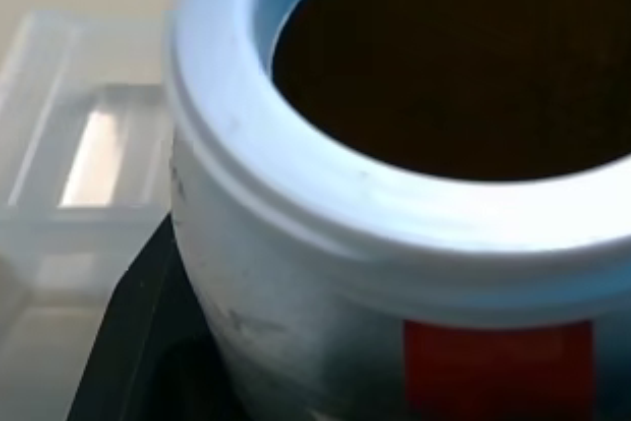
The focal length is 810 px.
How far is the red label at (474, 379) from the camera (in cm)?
6.6
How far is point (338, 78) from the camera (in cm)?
9.2
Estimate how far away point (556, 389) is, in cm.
6.4
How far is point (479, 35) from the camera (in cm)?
9.2
